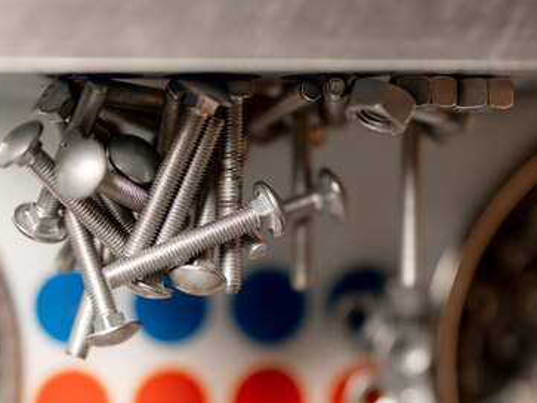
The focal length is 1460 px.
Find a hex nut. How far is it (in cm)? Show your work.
Location: (380, 105)
Endpoints: (351, 94), (410, 117)
Size in pixels = sqrt((410 - 351)^2 + (117 - 94)^2) = 63 px
Actual size: about 1.7 cm
Distance = focal length * actual size / size in pixels = 1460 * 1.7 / 63 = 39.4 cm
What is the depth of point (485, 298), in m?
0.555
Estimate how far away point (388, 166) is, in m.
0.542
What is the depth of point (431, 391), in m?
0.546
